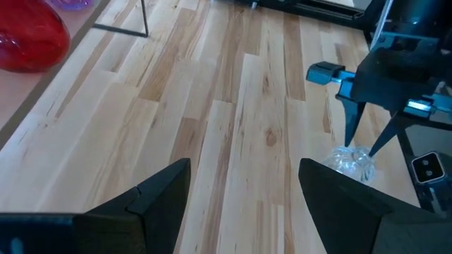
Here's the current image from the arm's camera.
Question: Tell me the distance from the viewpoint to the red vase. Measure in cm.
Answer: It's about 18.9 cm away.

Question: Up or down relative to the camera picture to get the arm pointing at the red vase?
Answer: The answer is up.

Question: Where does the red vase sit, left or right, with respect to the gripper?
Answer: Looks like left.

